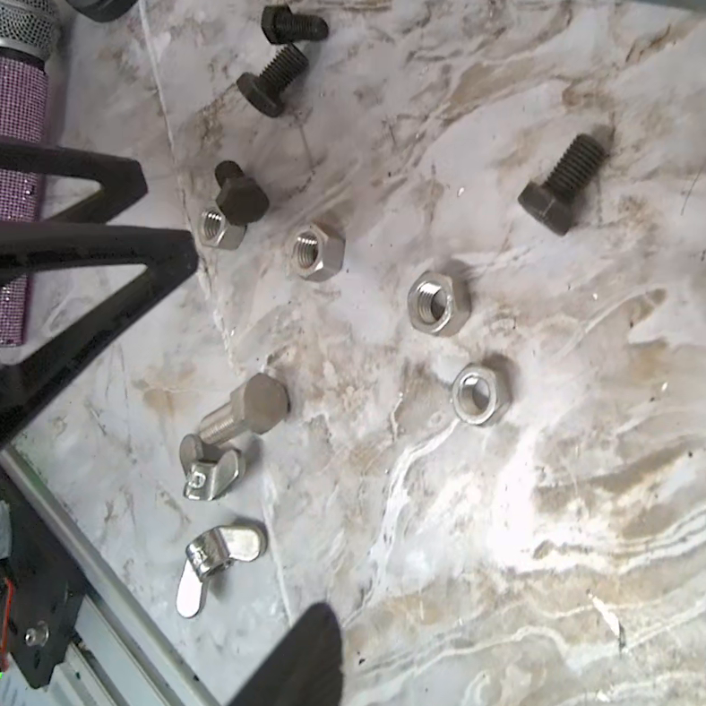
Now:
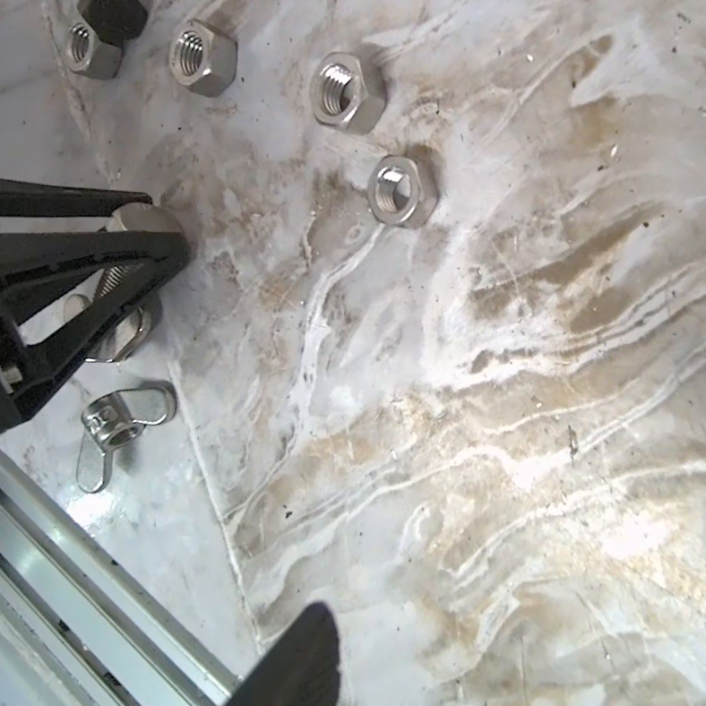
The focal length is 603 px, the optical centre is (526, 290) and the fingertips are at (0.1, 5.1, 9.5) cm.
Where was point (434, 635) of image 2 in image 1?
out of view
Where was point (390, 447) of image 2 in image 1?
[457, 614]
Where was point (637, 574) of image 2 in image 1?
out of view
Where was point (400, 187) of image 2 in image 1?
[479, 390]
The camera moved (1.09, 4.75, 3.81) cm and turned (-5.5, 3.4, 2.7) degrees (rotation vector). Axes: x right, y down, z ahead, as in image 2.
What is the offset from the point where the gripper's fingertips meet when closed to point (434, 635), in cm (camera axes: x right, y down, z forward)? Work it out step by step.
In image 1: out of view, so can't triangulate
Depth ≈ 20.4 cm
Right of the camera ≈ -3.1 cm
Down from the camera ≈ 10.9 cm
From the fingertips = (right, down, depth) − fingertips = (-3.1, 10.9, 20.4) − (0.1, 5.1, 9.5) = (-3.2, 5.8, 10.9) cm
Between the fingers? no
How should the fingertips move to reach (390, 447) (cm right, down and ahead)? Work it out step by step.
In image 1: (457, 614)
Lens distortion: small, but non-square pixels can throw off triangulation
Depth ≈ 21.2 cm
Right of the camera ≈ -4.8 cm
Down from the camera ≈ 5.2 cm
From the fingertips = (right, down, depth) − fingertips = (-4.8, 5.2, 21.2) − (0.1, 5.1, 9.5) = (-4.9, 0.1, 11.7) cm
Between the fingers? no
